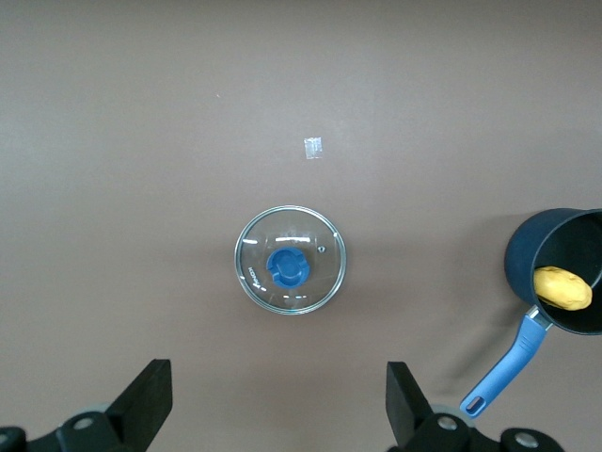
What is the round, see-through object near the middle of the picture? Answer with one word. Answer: Lid
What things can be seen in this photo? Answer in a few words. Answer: Glass lid, blue pot, yellow potato-like item, white scrap, black grippers
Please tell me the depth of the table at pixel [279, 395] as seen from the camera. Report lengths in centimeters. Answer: around 60.2 cm
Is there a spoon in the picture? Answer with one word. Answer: No
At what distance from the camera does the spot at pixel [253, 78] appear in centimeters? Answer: around 53.0 cm
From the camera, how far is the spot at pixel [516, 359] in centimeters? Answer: around 48.2 cm
